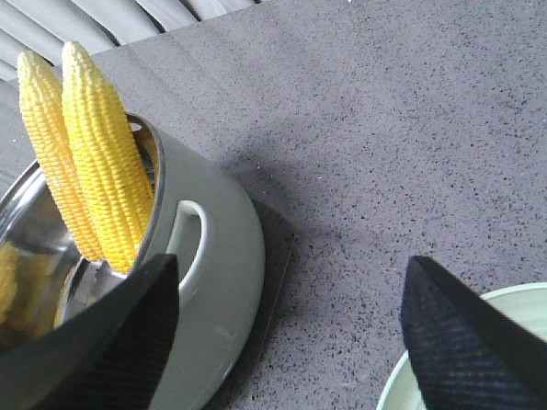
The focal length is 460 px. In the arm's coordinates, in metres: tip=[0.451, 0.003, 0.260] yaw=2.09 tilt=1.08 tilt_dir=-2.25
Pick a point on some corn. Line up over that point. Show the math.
Corn: at (39, 85)
Going straight down, the gripper lands at: (481, 395)
Error right in the picture ≈ -0.230 m
Error up in the picture ≈ 0.204 m
Picture right, in the arm's axes = (cos(yaw), sin(yaw)) = (cos(2.09), sin(2.09)) = (-0.496, 0.868)
Picture up, in the arm's axes = (-sin(yaw), cos(yaw)) = (-0.868, -0.496)
Move = error right × picture right + error up × picture up = -0.230 × (-0.496, 0.868) + 0.204 × (-0.868, -0.496) = (-0.063, -0.301) m
Goal = tip + move = (0.451, 0.003) + (-0.063, -0.301) = (0.388, -0.298) m
Distance to move = √((-0.063)² + (-0.301)²) = 0.308 m
Lined up to begin with (within 0.02 m)? 0.308 ≥ 0.02, so no
